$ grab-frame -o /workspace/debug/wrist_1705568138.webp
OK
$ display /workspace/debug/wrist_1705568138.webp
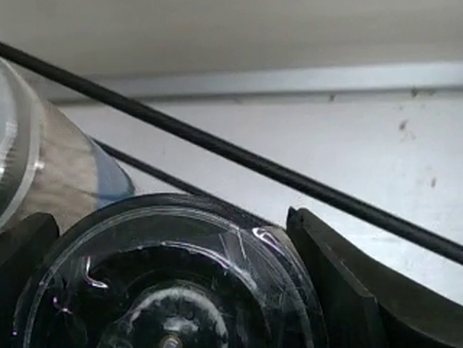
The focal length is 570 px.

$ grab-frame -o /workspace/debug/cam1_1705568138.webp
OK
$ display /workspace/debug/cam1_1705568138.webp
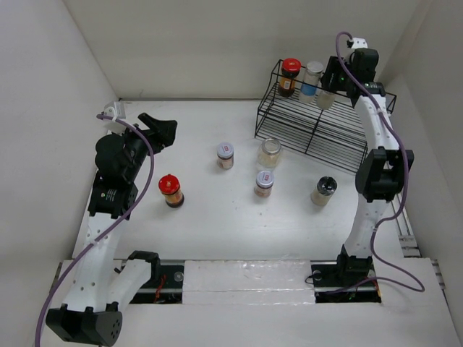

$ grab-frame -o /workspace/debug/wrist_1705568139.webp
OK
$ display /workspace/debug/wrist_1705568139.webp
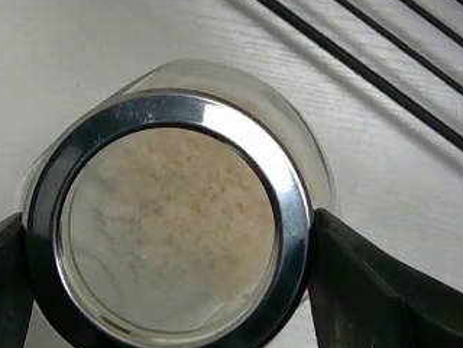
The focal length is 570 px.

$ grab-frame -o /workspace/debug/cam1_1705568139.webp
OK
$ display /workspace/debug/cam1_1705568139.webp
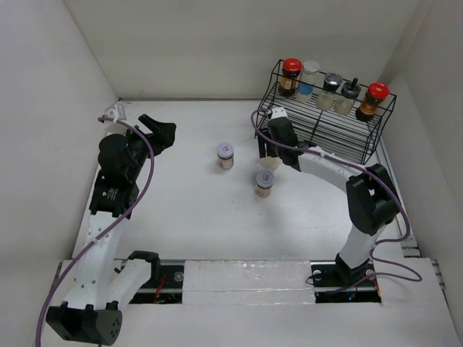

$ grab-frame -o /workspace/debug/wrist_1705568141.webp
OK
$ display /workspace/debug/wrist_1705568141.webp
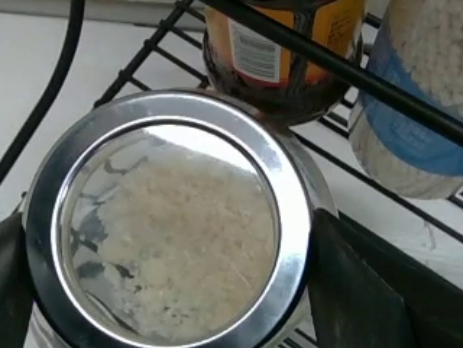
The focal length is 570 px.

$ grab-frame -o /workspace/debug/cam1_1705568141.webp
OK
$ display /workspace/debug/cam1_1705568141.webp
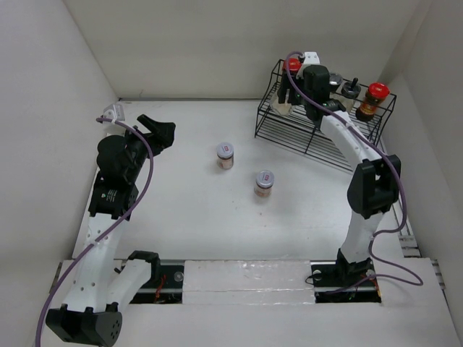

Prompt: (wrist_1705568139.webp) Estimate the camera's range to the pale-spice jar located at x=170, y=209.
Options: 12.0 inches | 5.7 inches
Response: 5.7 inches

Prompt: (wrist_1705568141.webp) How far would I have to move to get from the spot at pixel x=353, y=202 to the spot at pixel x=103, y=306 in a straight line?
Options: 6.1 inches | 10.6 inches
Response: 10.6 inches

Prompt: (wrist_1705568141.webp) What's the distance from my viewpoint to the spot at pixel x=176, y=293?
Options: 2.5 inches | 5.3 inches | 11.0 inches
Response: 5.3 inches

